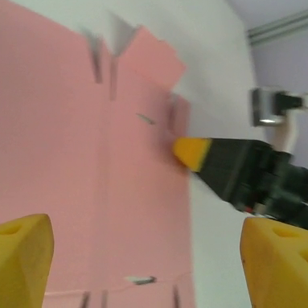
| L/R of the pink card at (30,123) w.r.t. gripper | Left |
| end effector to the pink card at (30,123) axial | 0.115 meters |
